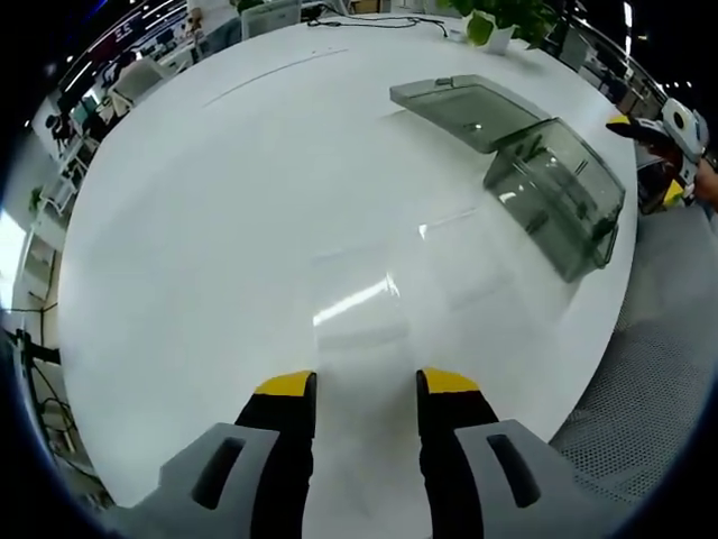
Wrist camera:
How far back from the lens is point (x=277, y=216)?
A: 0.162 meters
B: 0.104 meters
A

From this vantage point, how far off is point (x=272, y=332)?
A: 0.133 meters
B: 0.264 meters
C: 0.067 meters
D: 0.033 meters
A

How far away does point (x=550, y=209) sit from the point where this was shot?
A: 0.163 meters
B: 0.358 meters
A

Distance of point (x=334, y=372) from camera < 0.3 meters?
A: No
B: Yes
B

